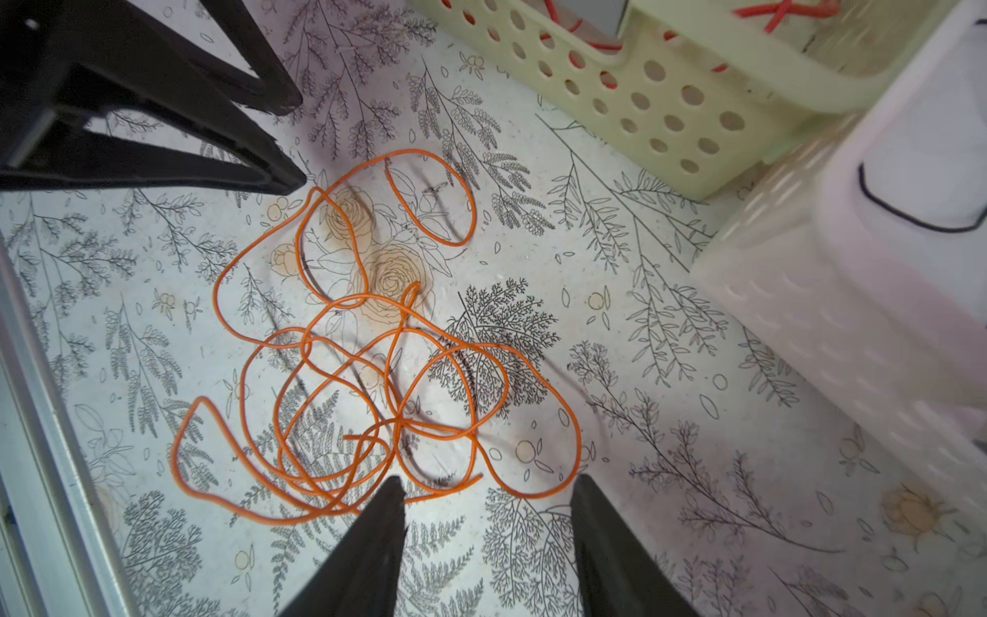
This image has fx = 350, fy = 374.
- Would the floral table cover located at (776,512) need to move right to be level horizontally with the gripper, the gripper staying put? Reply YES or NO.
- NO
- The white basket located at (882,341) left of gripper? Reply YES or NO.
- NO
- Hey, if I want the gripper to keep clear of the white basket located at (882,341), should it head down or up in the picture?
- down
- With respect to the picture, does the white basket located at (882,341) head down or up to reach the floral table cover located at (776,512)?
- down
- Is the white basket located at (882,341) closer to the camera than the floral table cover located at (776,512)? Answer closer if so, farther if not.
- closer
